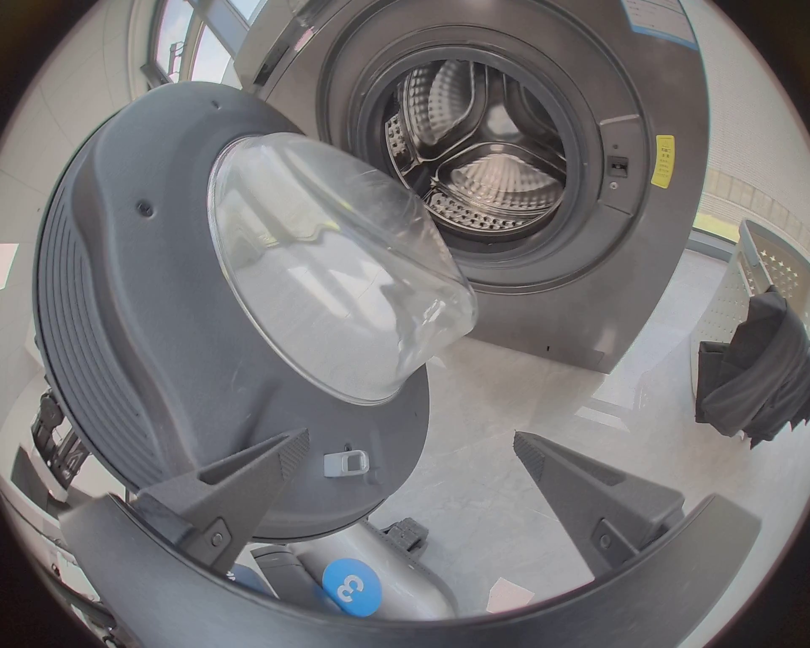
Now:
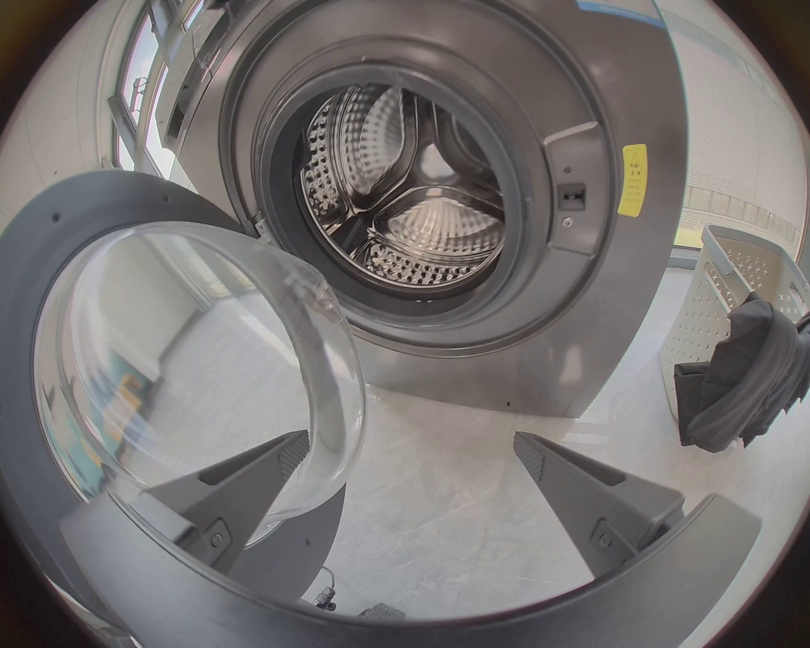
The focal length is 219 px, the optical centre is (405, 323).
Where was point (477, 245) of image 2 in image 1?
[534, 202]
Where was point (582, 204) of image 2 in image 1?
[625, 173]
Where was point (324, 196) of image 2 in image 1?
[394, 145]
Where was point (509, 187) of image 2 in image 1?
[571, 153]
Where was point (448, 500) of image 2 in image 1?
[482, 430]
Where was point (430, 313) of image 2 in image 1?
[493, 252]
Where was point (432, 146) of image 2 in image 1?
[500, 105]
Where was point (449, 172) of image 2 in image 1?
[515, 131]
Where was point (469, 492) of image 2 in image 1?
[501, 425]
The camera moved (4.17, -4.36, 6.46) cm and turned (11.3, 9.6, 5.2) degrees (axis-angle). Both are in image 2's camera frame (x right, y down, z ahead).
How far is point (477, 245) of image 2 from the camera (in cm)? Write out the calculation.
In image 1: (534, 202)
Lens distortion: too large to triangulate
Depth ≈ 45.1 cm
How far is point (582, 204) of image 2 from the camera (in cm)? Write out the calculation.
In image 1: (625, 173)
Lens distortion: too large to triangulate
Depth ≈ 12.8 cm
